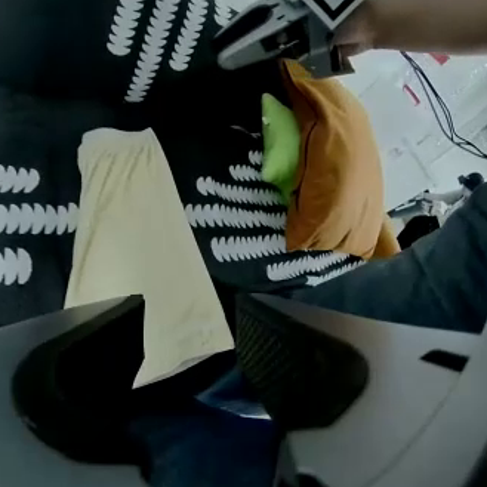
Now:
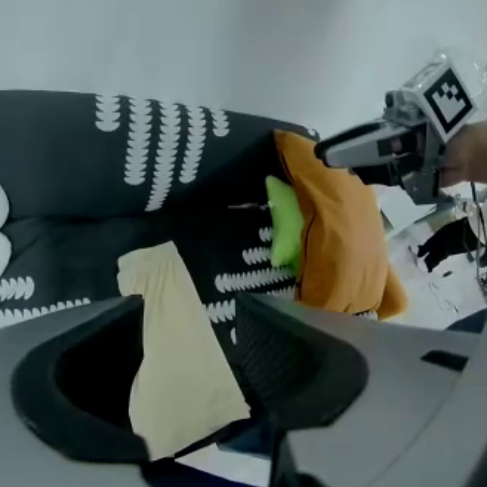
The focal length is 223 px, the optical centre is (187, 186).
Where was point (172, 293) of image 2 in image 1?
[144, 178]
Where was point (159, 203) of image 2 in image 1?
[141, 92]
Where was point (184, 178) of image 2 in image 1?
[174, 63]
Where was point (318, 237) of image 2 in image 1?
[322, 137]
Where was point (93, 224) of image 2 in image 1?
[63, 101]
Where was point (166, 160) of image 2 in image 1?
[156, 39]
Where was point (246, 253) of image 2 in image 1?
[233, 169]
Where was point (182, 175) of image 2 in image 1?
[173, 59]
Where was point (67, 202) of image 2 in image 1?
[37, 64]
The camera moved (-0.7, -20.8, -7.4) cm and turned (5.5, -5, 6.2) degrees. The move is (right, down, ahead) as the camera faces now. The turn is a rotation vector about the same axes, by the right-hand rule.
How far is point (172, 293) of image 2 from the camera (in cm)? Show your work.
In image 1: (144, 178)
Lens distortion: too large to triangulate
Depth by eye: about 47.0 cm
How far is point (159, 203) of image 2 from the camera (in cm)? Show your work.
In image 1: (141, 92)
Lens distortion: too large to triangulate
Depth by eye: about 59.8 cm
